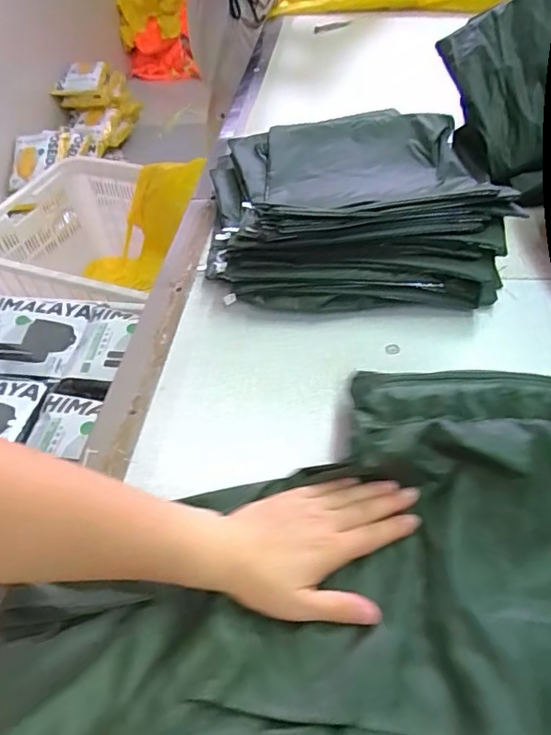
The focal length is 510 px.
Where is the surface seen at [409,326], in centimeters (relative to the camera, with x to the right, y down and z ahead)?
(14.3, -4.4, 54.9)

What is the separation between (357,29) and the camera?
1.257m

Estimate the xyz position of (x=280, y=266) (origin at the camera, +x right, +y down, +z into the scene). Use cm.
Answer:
(0.6, -11.0, 56.0)

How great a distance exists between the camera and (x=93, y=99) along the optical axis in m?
2.422

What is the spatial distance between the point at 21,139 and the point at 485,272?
222.3cm

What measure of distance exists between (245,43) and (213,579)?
4.668 feet

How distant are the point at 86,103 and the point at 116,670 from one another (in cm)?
266.0

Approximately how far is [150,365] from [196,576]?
25.4 centimetres

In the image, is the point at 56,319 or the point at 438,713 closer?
the point at 438,713

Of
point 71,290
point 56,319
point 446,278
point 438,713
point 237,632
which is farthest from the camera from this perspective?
point 71,290

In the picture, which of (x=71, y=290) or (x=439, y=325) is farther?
(x=71, y=290)

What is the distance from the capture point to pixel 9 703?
32.4 cm

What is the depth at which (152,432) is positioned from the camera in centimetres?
48.2

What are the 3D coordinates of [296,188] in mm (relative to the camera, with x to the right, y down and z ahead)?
(29, -250, 718)

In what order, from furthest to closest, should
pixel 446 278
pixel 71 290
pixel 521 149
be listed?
pixel 71 290 > pixel 521 149 > pixel 446 278

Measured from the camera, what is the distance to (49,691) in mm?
331

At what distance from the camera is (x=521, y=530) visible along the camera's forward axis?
384 mm

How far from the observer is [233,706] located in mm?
323

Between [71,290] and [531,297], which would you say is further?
[71,290]

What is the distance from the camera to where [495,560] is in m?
0.371

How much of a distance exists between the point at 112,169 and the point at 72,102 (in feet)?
3.301

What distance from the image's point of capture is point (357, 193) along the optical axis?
679 mm

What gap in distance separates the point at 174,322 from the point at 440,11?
1191 mm
